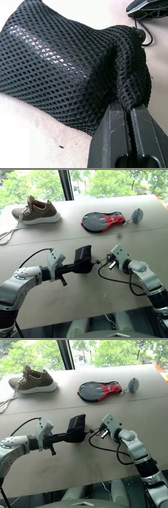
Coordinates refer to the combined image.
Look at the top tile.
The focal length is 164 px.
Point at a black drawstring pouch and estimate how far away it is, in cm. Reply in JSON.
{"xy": [67, 75], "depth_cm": 9.7}
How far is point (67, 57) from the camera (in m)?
0.099
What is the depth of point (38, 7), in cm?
11.8
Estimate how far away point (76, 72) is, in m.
0.095
